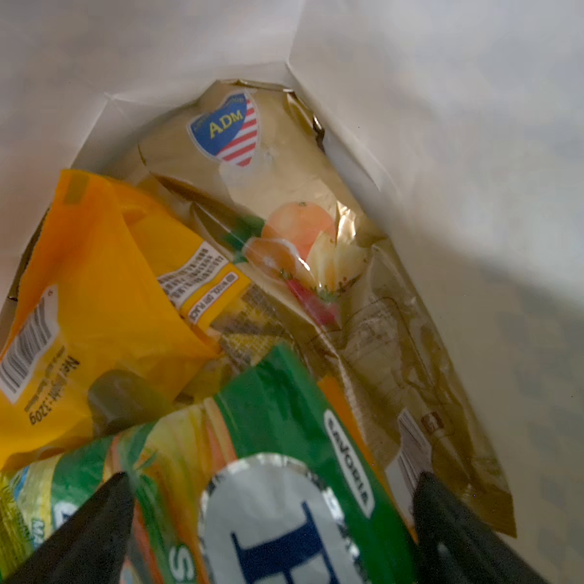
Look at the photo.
Input: Someone behind the camera has a finger on the tan packet seen at column 288, row 167. Should I tell them to slide it left or right to reach the orange-yellow packet seen at column 90, row 313?
A. right
B. left
Output: B
Input: Spin the picture a full turn in its own plane. Which side of the orange-yellow packet seen at column 90, row 313 is the tan packet seen at column 288, row 167 on then, right or left?
A. right
B. left
Output: A
Input: Adding atmospheric haze in post, where far objects fade toward gray, which of the tan packet seen at column 288, row 167 or the green packet seen at column 263, row 420 would fade more toward gray?
A. the tan packet
B. the green packet
Output: A
